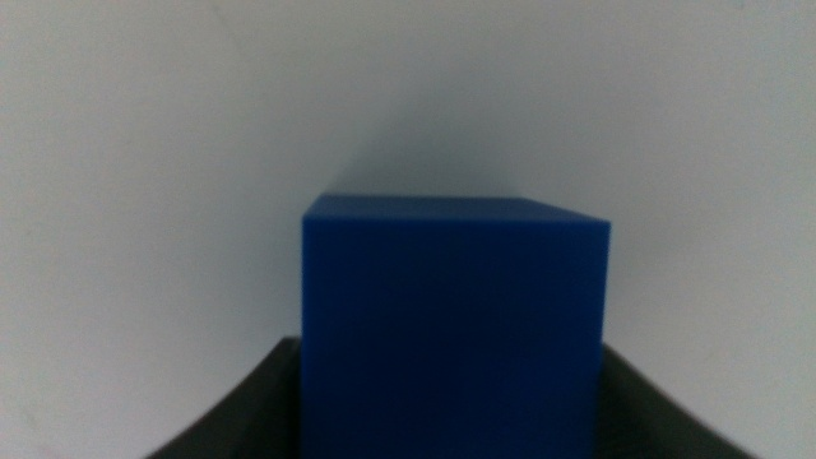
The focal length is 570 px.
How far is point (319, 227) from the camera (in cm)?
9.6
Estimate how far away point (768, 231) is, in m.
0.151
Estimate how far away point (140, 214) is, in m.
0.138
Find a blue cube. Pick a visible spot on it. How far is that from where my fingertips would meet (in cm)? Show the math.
Where the fingertips would meet: at (435, 388), depth ≈ 11.9 cm
Blue cube: at (454, 282), depth ≈ 9.8 cm
Ahead = object depth − fingertip depth = 9.8 − 11.9 = -2.1 cm
Right of the fingertips ≈ 0.2 cm
Down from the fingertips ≈ -2.4 cm
Straight-line distance = √(ahead² + right² + down²) = √((-2.1)² + 0.2² + (-2.4)²) = 3.2 cm
